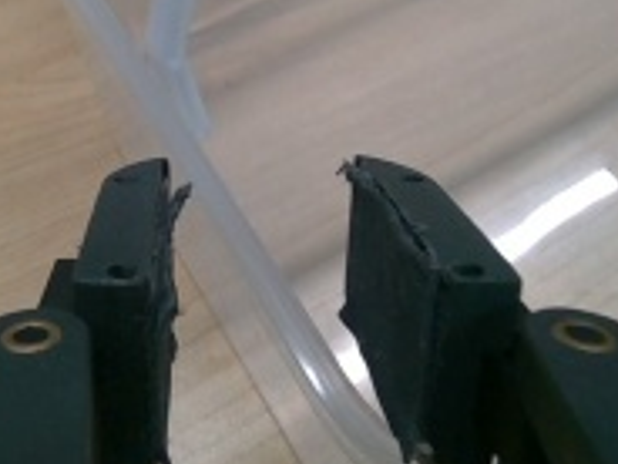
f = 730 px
Prompt: In the actual world, the point at x=461, y=327 is how far from the point at x=314, y=159?
a: 313mm
b: 158mm
Response: b: 158mm

Prompt: Report the depth value at the point at x=371, y=1.
a: 267mm
b: 456mm
Response: a: 267mm

Prompt: Would you say the point at x=461, y=327 or the point at x=290, y=334 is farther from the camera?
a: the point at x=290, y=334
b: the point at x=461, y=327
Response: a: the point at x=290, y=334

Prompt: How far away from the viewer does the point at x=112, y=361 sit?
a: 77mm
b: 38mm
Response: a: 77mm

Prompt: From where this photo was taken, how far away is the point at x=314, y=159?
a: 163mm
b: 79mm
c: 236mm
d: 113mm
Response: c: 236mm

Prompt: distance the point at x=290, y=334 and the point at x=391, y=132
a: 38mm
b: 77mm
c: 158mm
Response: b: 77mm

Prompt: From the camera, how far is the point at x=555, y=290?
a: 221mm
b: 103mm
Response: a: 221mm

Prompt: How far is the point at x=555, y=290 from the point at x=112, y=361?
a: 308mm
b: 94mm
c: 559mm
d: 170mm
Response: d: 170mm

